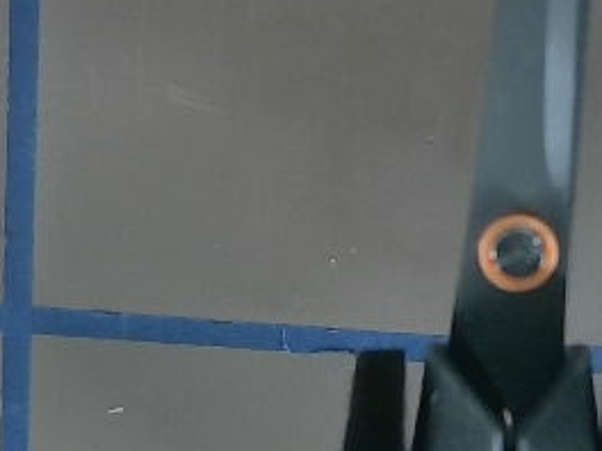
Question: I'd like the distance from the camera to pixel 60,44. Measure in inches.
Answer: That's 14.3in.

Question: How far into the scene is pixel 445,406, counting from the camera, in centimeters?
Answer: I'd say 14.1cm.

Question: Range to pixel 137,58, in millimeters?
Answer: 362mm or so.

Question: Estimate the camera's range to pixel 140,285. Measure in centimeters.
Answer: About 38.1cm.

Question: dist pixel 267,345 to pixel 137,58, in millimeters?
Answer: That's roughly 109mm.

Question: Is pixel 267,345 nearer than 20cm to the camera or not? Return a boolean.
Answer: false

